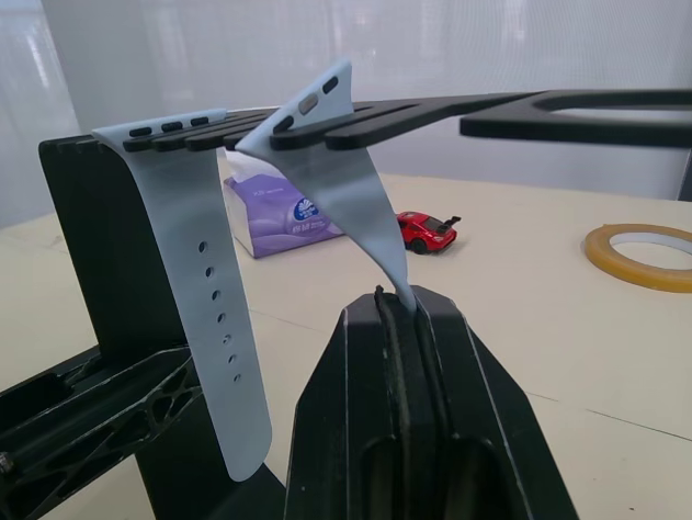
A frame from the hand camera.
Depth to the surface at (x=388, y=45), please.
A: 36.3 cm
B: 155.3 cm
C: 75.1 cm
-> C
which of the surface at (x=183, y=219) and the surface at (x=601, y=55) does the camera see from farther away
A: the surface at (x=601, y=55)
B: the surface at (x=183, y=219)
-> A
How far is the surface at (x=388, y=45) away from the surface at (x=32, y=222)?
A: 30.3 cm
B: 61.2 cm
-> B
